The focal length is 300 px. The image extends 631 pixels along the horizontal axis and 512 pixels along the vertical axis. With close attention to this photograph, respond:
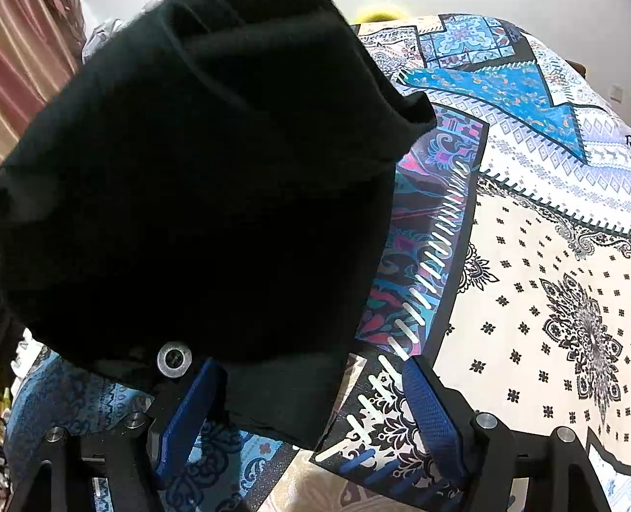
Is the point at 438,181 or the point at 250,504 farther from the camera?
the point at 438,181

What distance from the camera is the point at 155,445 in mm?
57

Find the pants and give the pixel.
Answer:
(200, 182)

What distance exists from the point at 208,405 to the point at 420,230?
0.491ft

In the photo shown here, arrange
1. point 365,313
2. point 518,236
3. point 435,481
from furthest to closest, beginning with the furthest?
point 518,236
point 365,313
point 435,481

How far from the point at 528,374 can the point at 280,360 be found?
113 millimetres

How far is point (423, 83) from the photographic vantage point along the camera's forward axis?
0.304 meters

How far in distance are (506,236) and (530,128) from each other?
0.660 feet

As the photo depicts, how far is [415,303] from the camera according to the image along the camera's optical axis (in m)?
0.138

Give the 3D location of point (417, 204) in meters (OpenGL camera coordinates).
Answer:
(0.070, 0.036, -0.199)

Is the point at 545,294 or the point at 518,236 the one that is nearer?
the point at 545,294

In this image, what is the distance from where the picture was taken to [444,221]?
18.3 cm

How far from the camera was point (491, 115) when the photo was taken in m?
0.258

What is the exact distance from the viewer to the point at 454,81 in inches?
11.84

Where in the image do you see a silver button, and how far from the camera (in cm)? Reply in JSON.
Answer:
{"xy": [174, 360], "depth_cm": 11.7}

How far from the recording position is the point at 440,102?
0.884ft

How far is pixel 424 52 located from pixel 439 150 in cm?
41.9

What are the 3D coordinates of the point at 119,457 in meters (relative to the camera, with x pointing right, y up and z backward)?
(-0.048, -0.048, -0.049)

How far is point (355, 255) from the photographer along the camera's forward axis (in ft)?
0.488
